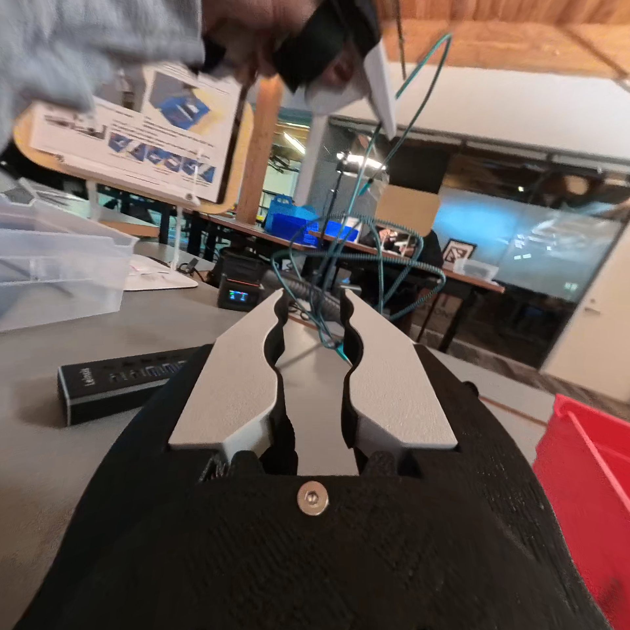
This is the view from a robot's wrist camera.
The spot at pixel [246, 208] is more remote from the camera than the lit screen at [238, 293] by 96.9 inches.
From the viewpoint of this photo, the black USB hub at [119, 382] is 8.1 inches away.
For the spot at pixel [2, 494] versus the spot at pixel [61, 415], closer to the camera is the spot at pixel [2, 494].
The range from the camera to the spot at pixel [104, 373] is 8.3 inches.
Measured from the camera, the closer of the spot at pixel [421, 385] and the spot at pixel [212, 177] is the spot at pixel [421, 385].
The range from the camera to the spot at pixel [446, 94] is 123.6 inches.
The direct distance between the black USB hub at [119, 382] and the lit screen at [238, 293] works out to 10.9 inches.
